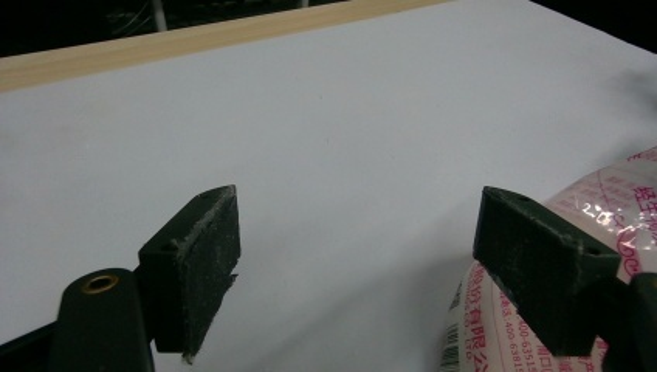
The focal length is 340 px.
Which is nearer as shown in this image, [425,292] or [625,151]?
[425,292]

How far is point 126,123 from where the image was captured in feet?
0.819

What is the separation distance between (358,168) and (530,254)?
0.179 metres

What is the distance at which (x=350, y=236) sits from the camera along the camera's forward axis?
0.692 ft

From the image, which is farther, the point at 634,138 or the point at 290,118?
the point at 634,138

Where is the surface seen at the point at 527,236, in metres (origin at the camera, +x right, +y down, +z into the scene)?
(0.047, 0.012, 0.079)

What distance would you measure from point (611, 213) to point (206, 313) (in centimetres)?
13.4

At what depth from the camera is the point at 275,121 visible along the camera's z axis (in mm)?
274

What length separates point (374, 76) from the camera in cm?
34.1

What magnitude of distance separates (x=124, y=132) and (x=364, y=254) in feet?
0.631

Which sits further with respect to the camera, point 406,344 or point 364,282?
point 364,282

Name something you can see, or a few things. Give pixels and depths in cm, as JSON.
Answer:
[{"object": "packet", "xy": [620, 203], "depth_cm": 11.5}]

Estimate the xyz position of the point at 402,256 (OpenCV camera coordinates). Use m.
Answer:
(0.045, 0.043, 0.206)

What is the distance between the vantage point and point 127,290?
6.1 cm

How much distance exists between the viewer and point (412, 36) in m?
0.417

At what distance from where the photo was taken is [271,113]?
0.280m

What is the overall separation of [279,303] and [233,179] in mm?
93

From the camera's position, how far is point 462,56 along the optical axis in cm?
39.9
